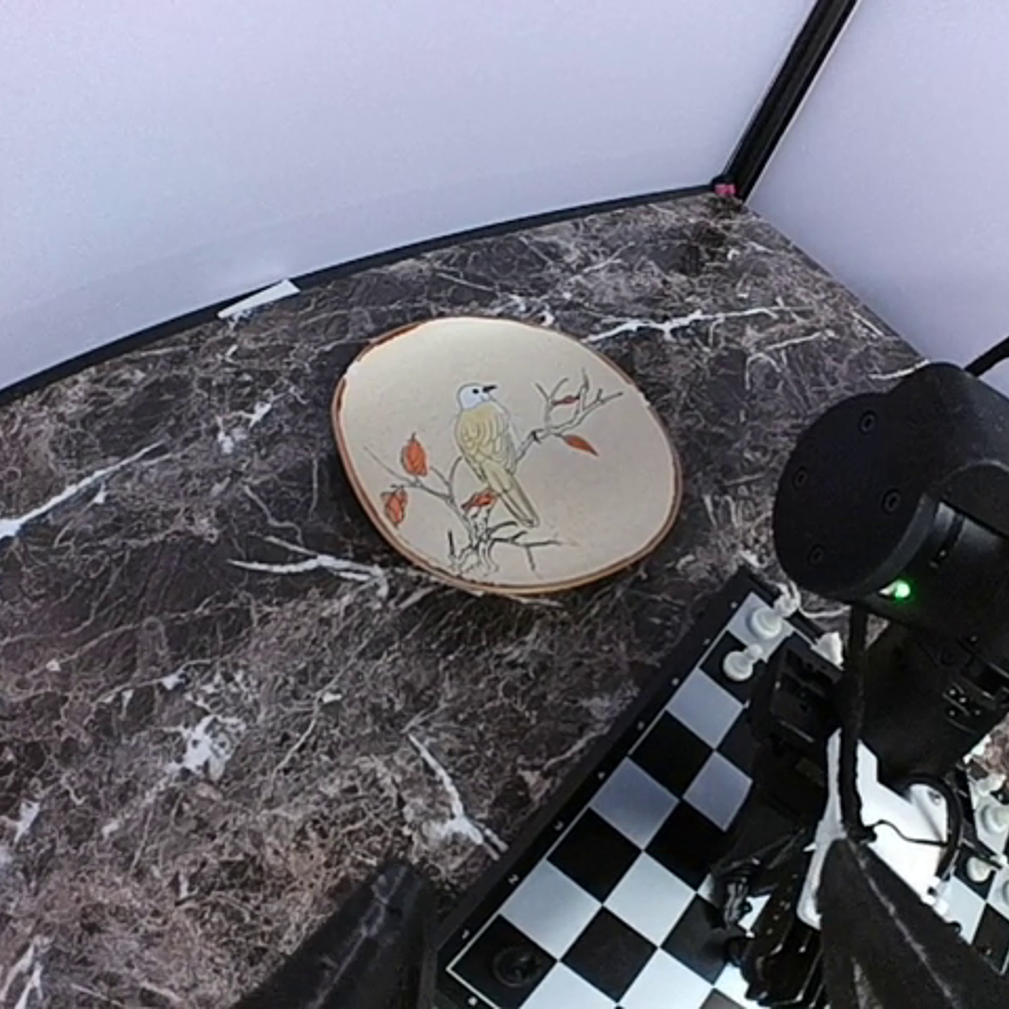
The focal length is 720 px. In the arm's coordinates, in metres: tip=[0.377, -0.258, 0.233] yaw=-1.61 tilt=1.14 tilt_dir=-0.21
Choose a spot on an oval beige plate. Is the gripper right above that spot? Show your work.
Oval beige plate: at (507, 457)
Going straight down, the gripper lands at: (441, 958)
Gap right in the image: about 0.006 m
Gap up in the image: about 0.262 m
Image right, in the arm's axes = (cos(yaw), sin(yaw)) = (cos(-1.61), sin(-1.61)) = (-0.039, -0.999)
Image up, in the arm's axes = (-sin(yaw), cos(yaw)) = (0.999, -0.039)
Move = gap right * image right + gap up * image up = 0.006 * (-0.039, -0.999) + 0.262 * (0.999, -0.039) = (0.262, -0.016) m
Target = tip + move = (0.377, -0.258) + (0.262, -0.016) = (0.639, -0.274) m
Distance to move = sqrt(0.262^2 + (-0.016)^2) = 0.262 m
Lined up (within 0.02 m)? 0.262 >= 0.02, so no
